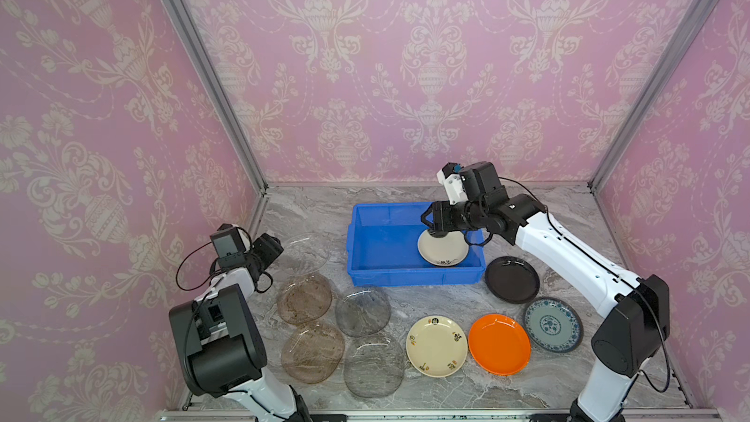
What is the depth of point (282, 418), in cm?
63.4
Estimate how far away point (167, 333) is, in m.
0.803
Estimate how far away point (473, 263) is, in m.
1.006
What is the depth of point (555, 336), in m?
0.890
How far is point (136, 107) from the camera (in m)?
0.717
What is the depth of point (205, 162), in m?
0.953
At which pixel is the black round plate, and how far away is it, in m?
(512, 280), 0.964 m
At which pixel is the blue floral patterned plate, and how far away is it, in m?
(552, 324), 0.910 m
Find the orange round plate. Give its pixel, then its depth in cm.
(499, 345), 86.5 cm
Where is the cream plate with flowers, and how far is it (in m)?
(436, 346), 0.873 m
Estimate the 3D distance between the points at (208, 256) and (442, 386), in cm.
71.4
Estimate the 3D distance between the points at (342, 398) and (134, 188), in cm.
62.9
